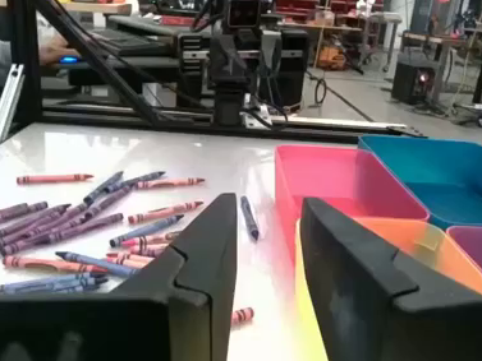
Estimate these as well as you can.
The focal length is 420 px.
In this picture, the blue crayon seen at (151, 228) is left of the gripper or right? left
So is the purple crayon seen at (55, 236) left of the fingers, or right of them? left
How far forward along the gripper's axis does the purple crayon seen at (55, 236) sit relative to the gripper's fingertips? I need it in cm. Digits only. 20
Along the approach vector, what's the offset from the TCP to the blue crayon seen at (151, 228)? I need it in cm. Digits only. 22
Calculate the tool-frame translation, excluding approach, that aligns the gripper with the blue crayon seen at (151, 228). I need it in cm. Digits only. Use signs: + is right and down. [-8, 14]
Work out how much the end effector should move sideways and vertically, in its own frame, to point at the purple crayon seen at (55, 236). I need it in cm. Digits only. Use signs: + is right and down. [-16, 14]
